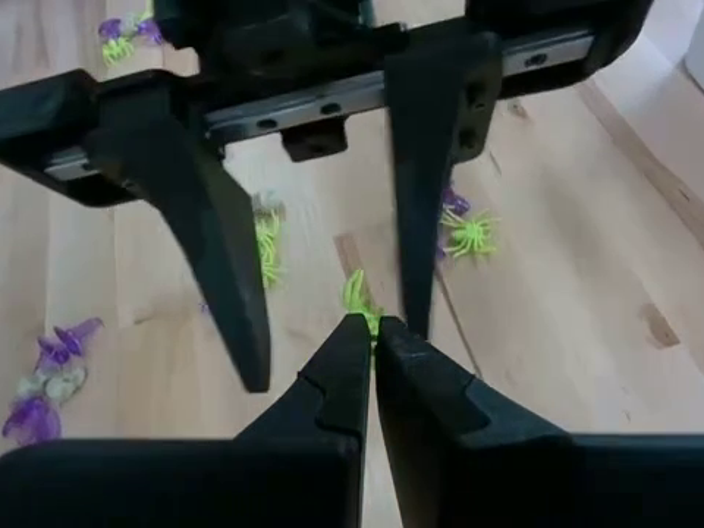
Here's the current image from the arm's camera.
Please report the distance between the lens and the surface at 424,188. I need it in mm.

119

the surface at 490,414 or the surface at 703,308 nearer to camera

surface at 490,414

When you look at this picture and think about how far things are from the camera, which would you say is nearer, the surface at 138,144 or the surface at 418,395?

surface at 418,395

